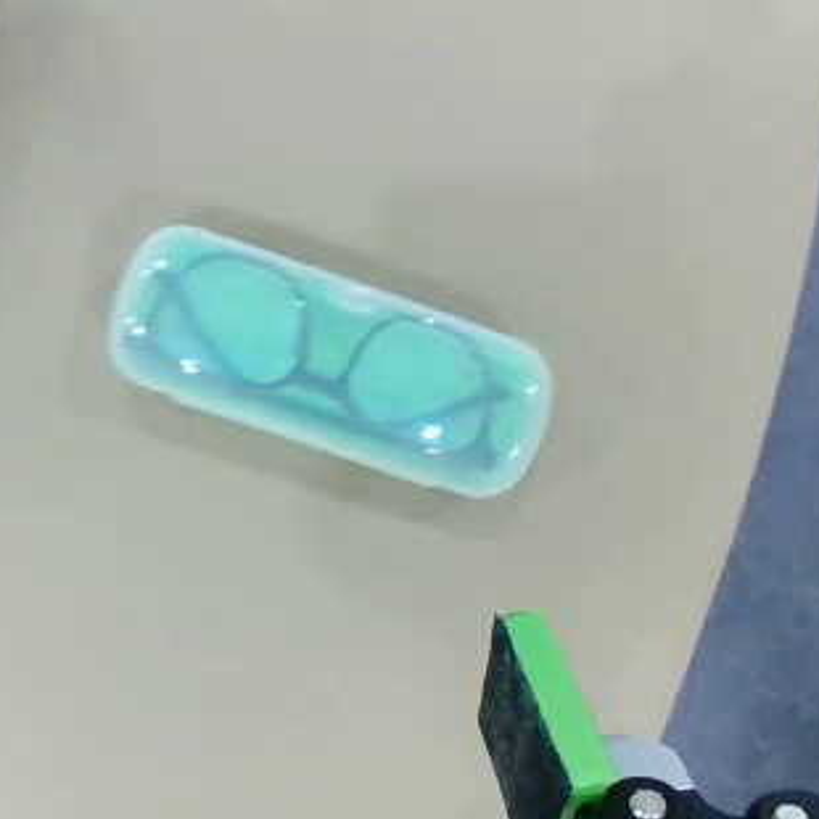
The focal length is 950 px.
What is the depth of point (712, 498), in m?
0.37
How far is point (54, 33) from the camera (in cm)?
35.3
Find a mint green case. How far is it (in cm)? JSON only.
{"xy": [294, 350], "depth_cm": 33.8}
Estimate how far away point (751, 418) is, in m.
0.37
